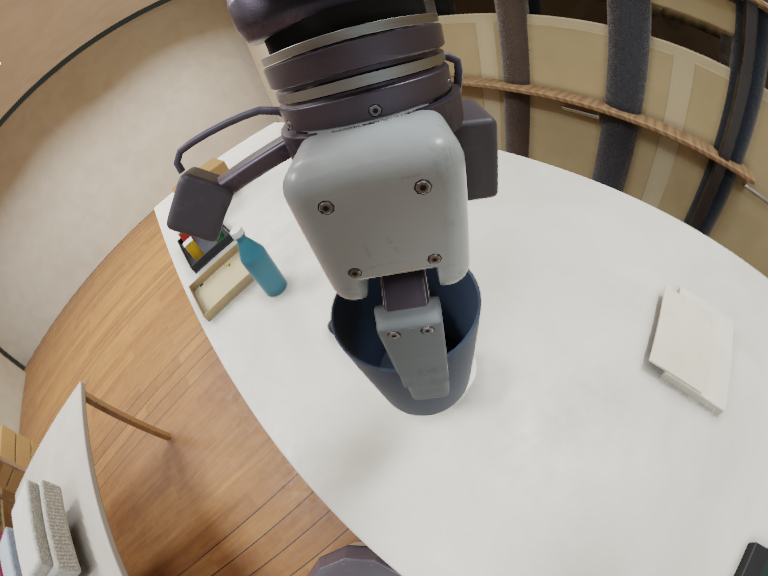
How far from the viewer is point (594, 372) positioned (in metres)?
0.454

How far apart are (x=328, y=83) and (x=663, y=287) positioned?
0.832m

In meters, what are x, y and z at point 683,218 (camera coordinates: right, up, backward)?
(1.664, 0.386, -1.011)

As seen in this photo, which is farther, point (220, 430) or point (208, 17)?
point (208, 17)

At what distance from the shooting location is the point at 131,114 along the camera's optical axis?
10.701 feet

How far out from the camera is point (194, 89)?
391.4 centimetres

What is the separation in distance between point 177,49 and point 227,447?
6.279 meters

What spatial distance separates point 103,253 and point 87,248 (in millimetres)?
380

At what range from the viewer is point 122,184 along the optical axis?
3.743 meters

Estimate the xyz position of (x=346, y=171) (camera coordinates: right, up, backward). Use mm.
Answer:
(-9, 27, -64)

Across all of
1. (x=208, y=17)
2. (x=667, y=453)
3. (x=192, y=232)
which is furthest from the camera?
(x=208, y=17)

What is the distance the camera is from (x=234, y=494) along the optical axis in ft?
4.018

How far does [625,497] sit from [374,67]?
631 mm

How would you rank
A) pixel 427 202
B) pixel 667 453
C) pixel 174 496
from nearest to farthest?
pixel 427 202 < pixel 667 453 < pixel 174 496

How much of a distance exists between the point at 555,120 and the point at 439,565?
191.1 cm

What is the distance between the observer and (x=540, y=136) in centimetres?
144.2

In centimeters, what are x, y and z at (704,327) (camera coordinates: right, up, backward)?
(71.9, -8.9, -37.9)

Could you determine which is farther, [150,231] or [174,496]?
[150,231]

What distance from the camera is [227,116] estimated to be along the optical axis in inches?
185.17

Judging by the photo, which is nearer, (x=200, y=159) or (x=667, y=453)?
(x=667, y=453)

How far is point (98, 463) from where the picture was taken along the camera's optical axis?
139.1 cm

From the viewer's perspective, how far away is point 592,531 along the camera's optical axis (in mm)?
280

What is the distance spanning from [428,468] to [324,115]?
0.513 meters
